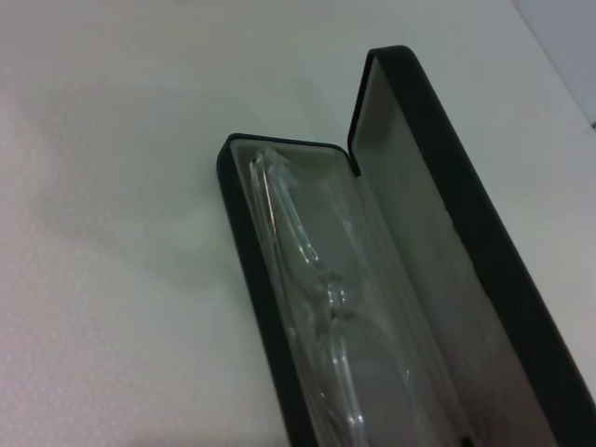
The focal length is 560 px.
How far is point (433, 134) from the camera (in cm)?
19.5
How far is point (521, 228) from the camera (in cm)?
33.9
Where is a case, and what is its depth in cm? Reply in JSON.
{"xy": [408, 331], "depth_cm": 22.4}
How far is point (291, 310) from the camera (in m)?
0.209
